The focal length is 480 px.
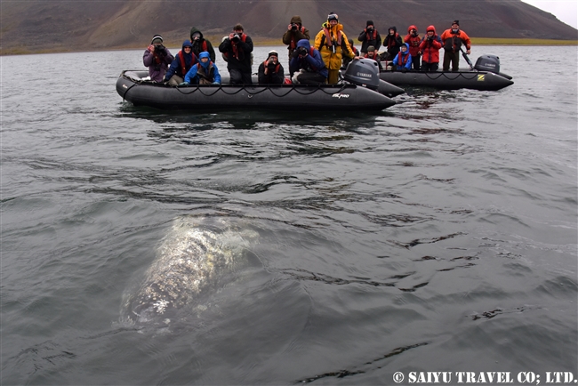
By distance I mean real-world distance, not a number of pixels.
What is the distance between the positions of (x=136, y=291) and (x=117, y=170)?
4.46 m

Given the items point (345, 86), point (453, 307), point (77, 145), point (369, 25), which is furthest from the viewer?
point (369, 25)

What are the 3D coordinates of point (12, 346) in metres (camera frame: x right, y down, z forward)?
(-2.32, 1.29, 4.00)

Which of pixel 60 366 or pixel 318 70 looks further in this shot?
pixel 318 70

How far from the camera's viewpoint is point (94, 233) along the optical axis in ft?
19.6

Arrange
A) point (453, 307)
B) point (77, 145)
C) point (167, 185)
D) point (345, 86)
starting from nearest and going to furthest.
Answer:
point (453, 307)
point (167, 185)
point (77, 145)
point (345, 86)

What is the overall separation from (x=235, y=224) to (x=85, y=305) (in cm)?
186

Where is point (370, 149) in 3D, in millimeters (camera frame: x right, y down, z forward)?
(1617, -857, 9477)

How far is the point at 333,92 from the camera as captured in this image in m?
12.5

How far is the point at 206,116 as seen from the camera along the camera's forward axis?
42.8 feet

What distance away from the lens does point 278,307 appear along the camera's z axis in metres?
4.31

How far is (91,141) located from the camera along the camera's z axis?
35.1 feet

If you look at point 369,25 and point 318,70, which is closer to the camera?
point 318,70

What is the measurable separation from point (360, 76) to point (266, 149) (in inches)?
203

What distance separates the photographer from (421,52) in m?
17.8

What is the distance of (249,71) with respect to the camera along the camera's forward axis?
43.8ft

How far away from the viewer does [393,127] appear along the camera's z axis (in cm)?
1159

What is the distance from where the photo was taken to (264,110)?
43.1ft

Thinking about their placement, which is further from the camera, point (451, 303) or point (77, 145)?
point (77, 145)

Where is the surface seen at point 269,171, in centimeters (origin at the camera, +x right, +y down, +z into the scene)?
(-33, -37, 814)

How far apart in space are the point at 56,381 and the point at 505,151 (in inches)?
340

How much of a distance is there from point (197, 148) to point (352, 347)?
22.3 feet

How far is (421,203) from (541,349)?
2.98 m
